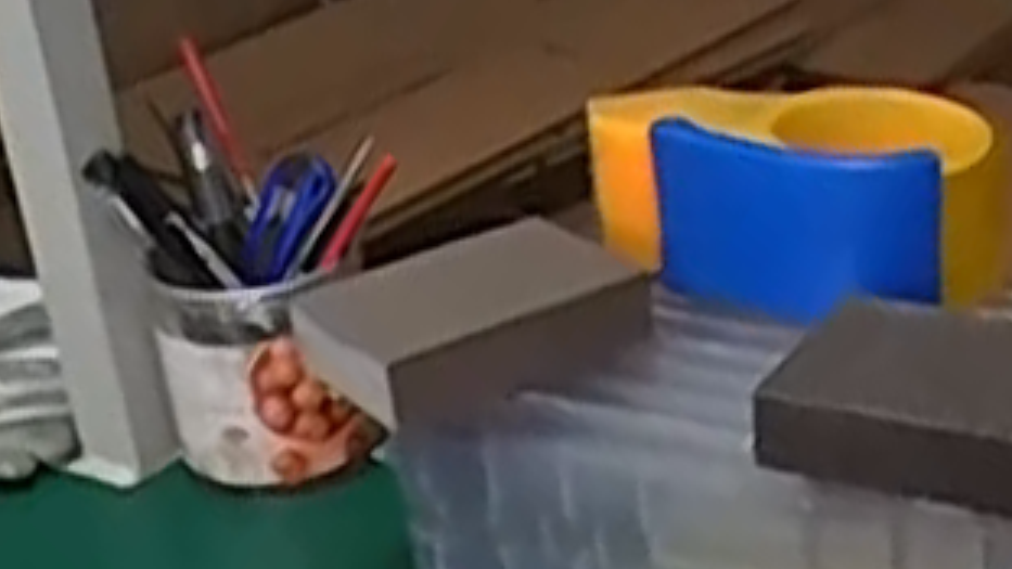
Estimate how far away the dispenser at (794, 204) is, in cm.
66.6
